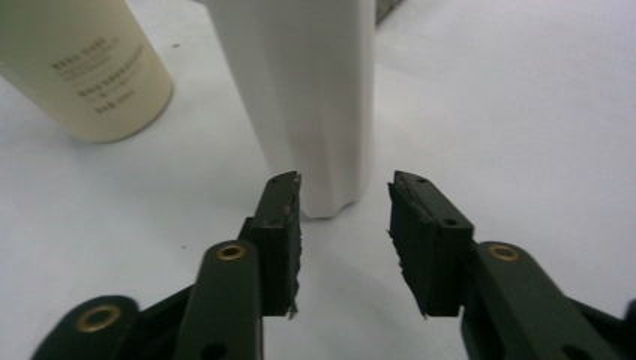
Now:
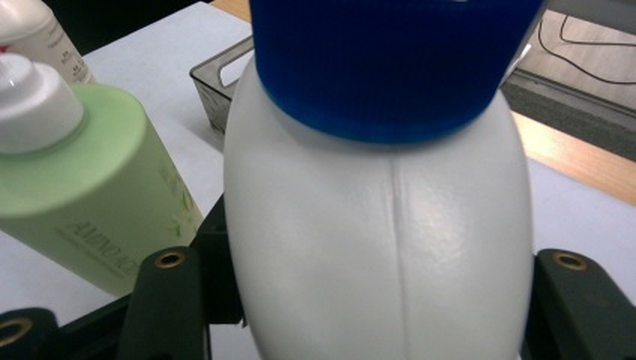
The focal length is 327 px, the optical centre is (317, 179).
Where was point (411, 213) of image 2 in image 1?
out of view
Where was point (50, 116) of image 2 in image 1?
out of view
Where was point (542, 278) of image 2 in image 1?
on the gripper
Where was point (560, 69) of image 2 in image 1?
out of view
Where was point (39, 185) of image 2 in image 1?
out of view
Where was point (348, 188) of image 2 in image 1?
out of view
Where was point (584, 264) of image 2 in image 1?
on the gripper
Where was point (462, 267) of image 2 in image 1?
out of view
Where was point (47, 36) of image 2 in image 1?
out of view
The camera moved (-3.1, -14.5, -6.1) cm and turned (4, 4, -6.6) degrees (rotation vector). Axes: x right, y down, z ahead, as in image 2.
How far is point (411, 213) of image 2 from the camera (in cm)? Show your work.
Same point in image 1: out of view, so can't triangulate
Estimated depth ≈ 6.4 cm
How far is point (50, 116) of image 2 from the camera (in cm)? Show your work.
Same point in image 1: out of view, so can't triangulate
Estimated depth ≈ 12.7 cm
